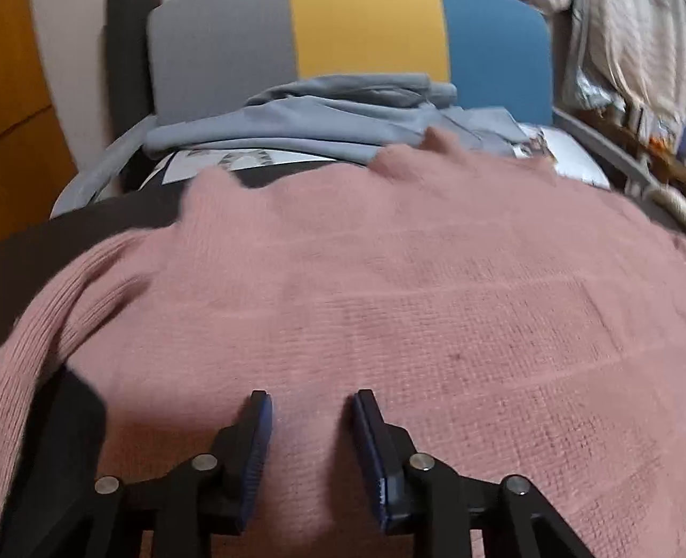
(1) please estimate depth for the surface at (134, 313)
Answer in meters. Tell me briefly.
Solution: The camera is 0.146 m from the surface at (134, 313).
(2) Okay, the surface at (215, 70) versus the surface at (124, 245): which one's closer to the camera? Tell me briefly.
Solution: The nearer one is the surface at (124, 245).
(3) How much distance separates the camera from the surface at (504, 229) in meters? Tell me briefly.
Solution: About 0.206 m.
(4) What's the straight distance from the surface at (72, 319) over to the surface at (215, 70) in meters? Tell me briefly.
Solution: Best guess: 0.751 m.
